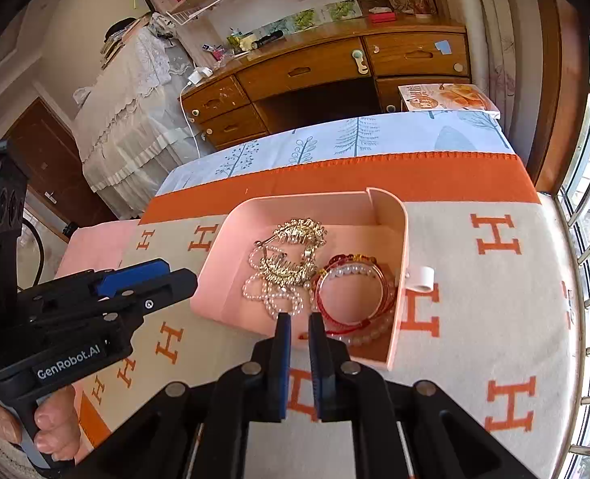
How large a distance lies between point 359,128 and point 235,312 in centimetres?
29.8

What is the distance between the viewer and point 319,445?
5.38 inches

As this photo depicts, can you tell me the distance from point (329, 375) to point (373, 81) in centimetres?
93.1

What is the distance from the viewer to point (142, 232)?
426 millimetres

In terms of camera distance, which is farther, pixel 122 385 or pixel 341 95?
pixel 341 95

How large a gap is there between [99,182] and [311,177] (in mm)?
2158

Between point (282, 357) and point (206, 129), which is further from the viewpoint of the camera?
point (206, 129)

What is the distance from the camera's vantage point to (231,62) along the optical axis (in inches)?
35.89

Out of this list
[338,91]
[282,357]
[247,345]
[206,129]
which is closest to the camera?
[282,357]

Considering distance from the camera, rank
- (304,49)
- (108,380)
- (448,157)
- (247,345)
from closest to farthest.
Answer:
(247,345), (448,157), (108,380), (304,49)

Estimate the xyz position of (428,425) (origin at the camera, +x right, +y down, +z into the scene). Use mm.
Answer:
(35, 48, 43)

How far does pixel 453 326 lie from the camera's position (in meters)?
0.15

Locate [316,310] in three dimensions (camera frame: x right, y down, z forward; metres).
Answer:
(0.018, 0.059, 0.197)

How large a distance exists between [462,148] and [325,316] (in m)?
0.25

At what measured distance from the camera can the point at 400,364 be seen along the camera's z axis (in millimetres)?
152

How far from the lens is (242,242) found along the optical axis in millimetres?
265

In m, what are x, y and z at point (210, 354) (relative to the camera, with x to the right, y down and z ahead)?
(-0.086, 0.115, 0.219)

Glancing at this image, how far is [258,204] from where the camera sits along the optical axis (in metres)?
0.25

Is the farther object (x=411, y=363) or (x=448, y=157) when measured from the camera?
(x=448, y=157)

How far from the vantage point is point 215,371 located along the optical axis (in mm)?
206

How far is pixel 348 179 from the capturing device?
0.27 m

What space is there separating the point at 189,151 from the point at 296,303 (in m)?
1.21
